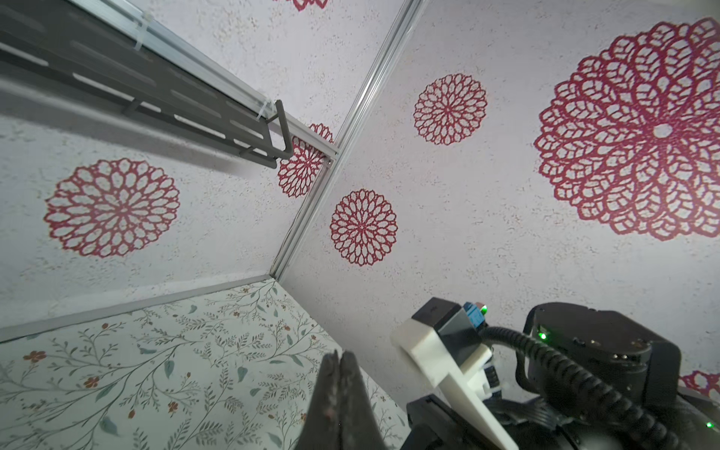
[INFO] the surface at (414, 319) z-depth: 17.5 cm
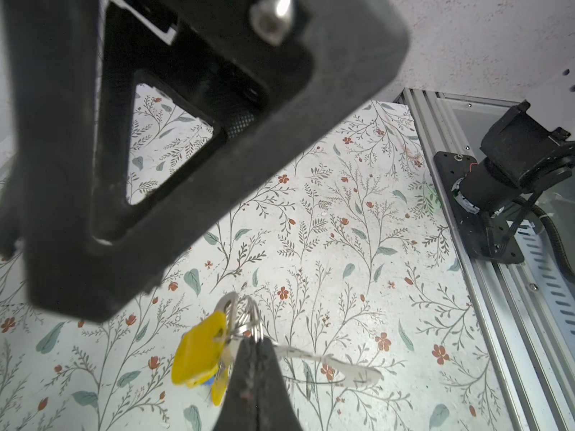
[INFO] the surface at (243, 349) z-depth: 8.4 cm
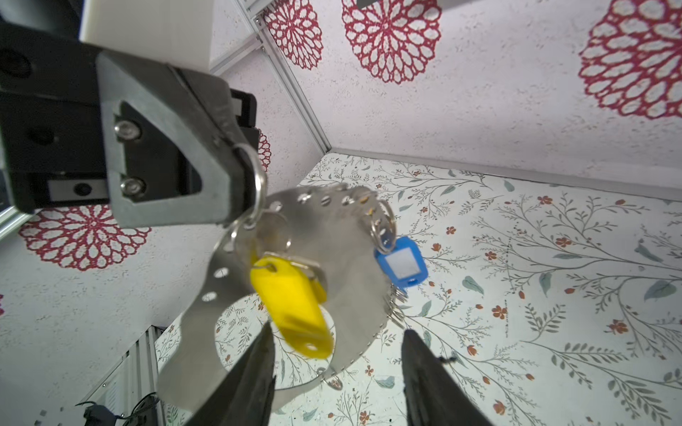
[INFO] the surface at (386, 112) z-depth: 59.1 cm
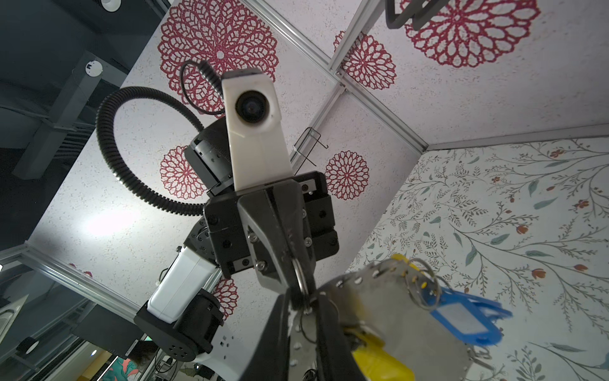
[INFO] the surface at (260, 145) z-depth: 15.3 cm
